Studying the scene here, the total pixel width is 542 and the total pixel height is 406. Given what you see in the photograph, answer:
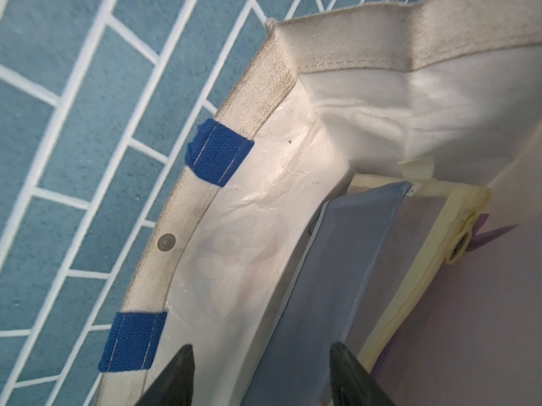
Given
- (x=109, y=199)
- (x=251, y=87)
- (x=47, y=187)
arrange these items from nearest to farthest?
(x=251, y=87) < (x=47, y=187) < (x=109, y=199)

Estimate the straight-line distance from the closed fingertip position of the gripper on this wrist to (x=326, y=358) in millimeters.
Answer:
106

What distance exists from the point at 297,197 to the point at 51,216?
0.655 feet

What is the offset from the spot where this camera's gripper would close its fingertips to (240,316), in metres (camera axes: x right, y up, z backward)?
(-0.027, -0.051, -0.130)

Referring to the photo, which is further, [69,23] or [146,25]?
[146,25]

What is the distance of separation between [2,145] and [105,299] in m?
0.152

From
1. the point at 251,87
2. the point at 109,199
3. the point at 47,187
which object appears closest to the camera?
the point at 251,87

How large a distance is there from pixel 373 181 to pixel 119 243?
248mm

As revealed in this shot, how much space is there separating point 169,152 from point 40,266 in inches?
5.36

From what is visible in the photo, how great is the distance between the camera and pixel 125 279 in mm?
229

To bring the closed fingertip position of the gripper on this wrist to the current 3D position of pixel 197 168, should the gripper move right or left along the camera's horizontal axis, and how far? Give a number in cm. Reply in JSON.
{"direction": "left", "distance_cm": 4.6}

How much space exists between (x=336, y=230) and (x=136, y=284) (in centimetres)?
17.0

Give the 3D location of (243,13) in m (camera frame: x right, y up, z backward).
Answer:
(-0.025, 0.154, -0.207)

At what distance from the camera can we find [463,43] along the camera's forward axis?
0.330 ft

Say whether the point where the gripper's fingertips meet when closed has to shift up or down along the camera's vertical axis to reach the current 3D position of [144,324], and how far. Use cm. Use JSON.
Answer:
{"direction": "down", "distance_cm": 2.8}

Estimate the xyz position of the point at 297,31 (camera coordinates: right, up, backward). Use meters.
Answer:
(0.014, 0.084, -0.125)

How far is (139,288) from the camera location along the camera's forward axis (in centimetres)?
15.8

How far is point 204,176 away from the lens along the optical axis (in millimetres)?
157

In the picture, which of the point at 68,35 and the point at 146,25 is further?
the point at 146,25

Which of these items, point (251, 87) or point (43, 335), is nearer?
point (251, 87)

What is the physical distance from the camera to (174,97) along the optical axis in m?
0.196

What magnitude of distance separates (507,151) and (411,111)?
0.060 meters

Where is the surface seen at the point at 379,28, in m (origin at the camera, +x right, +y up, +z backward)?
(0.048, 0.072, -0.107)

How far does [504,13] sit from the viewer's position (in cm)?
9.0

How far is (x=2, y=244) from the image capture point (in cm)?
15.6

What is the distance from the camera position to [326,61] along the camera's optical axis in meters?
0.133

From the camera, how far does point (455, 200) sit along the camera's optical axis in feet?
0.517
